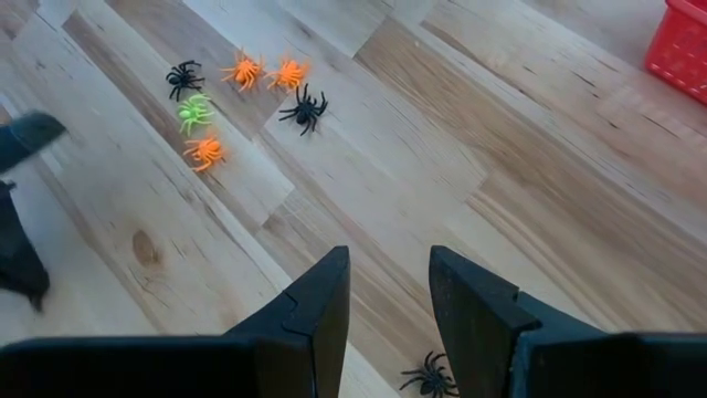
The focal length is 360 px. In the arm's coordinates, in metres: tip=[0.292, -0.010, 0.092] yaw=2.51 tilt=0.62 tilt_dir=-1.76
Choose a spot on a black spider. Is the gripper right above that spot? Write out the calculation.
Black spider: pixel (428, 370)
Going straight down, the gripper lands at: (433, 266)
Error right in the image ≈ -0.005 m
Error up in the image ≈ -0.057 m
Image right, in the arm's axes = (cos(yaw), sin(yaw)) = (cos(2.51), sin(2.51)) = (-0.807, 0.590)
Image up, in the arm's axes = (-sin(yaw), cos(yaw)) = (-0.590, -0.807)
Move = error right × image right + error up × image up = -0.005 × (-0.807, 0.590) + (-0.057) × (-0.590, -0.807) = (0.038, 0.043) m
Goal = tip + move = (0.292, -0.010) + (0.038, 0.043) = (0.330, 0.033) m
Length of the move = √(0.038² + 0.043²) = 0.057 m
Lined up (within 0.02 m)? 0.057 ≥ 0.02, so no
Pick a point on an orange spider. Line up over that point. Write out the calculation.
Orange spider: pixel (244, 72)
Going straight down, the gripper lands at: (433, 266)
Error right in the image ≈ -0.128 m
Error up in the image ≈ 0.138 m
Image right, in the arm's axes = (cos(yaw), sin(yaw)) = (cos(2.51), sin(2.51)) = (-0.807, 0.590)
Image up, in the arm's axes = (-sin(yaw), cos(yaw)) = (-0.590, -0.807)
Move = error right × image right + error up × image up = -0.128 × (-0.807, 0.590) + 0.138 × (-0.590, -0.807) = (0.022, -0.187) m
Goal = tip + move = (0.292, -0.010) + (0.022, -0.187) = (0.314, -0.197) m
Length of the move = √(0.022² + (-0.187)²) = 0.188 m
Already lined up (within 0.02 m)? 0.188 ≥ 0.02, so no
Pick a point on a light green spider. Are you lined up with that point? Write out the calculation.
Light green spider: pixel (192, 110)
Going straight down, the gripper lands at: (433, 266)
Error right in the image ≈ -0.172 m
Error up in the image ≈ 0.115 m
Image right, in the arm's axes = (cos(yaw), sin(yaw)) = (cos(2.51), sin(2.51)) = (-0.807, 0.590)
Image up, in the arm's axes = (-sin(yaw), cos(yaw)) = (-0.590, -0.807)
Move = error right × image right + error up × image up = -0.172 × (-0.807, 0.590) + 0.115 × (-0.590, -0.807) = (0.071, -0.194) m
Goal = tip + move = (0.292, -0.010) + (0.071, -0.194) = (0.363, -0.204) m
Length of the move = √(0.071² + (-0.194)²) = 0.207 m
Lined up (within 0.02 m)? 0.207 ≥ 0.02, so no
